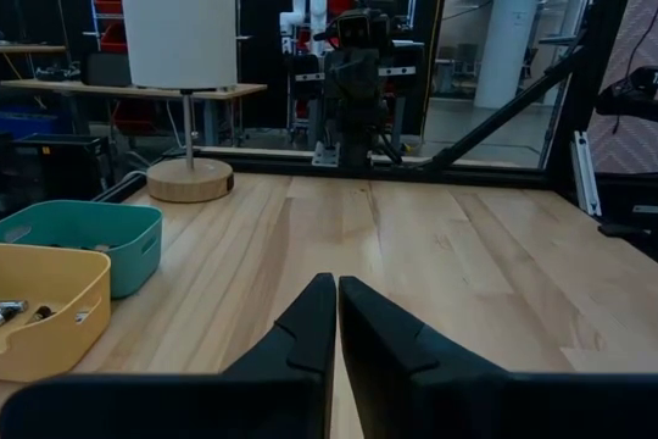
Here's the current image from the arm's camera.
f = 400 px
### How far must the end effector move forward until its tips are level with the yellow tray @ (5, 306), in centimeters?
Roughly 20.2 centimeters.

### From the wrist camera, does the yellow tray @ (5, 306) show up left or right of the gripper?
Left.

